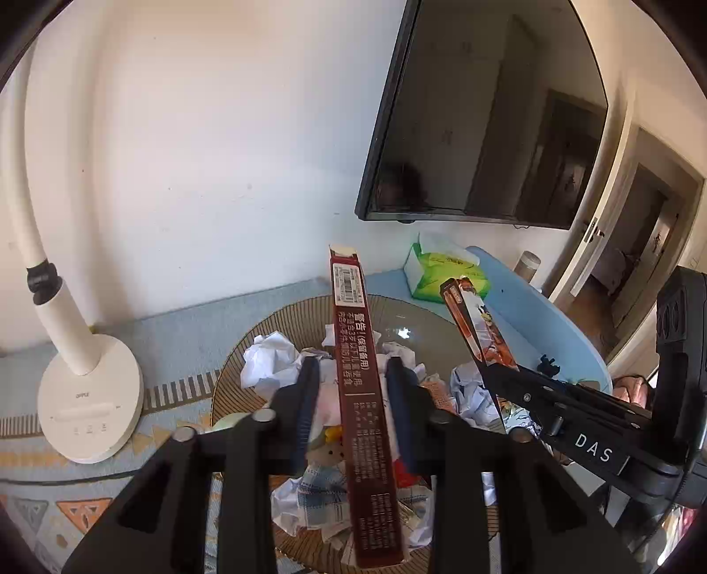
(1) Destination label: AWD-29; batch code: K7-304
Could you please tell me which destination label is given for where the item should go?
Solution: The destination label given is AWD-29.
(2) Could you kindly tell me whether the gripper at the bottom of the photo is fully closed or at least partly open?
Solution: At least partly open.
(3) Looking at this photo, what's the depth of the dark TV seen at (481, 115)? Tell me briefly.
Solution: 22.5 cm.
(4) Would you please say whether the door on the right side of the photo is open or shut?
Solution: It is open.
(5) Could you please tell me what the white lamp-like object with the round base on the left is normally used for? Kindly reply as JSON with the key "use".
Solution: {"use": "lighting up a desk or table"}
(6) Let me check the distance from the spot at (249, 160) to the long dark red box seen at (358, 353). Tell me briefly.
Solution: Looks like 23.2 cm.
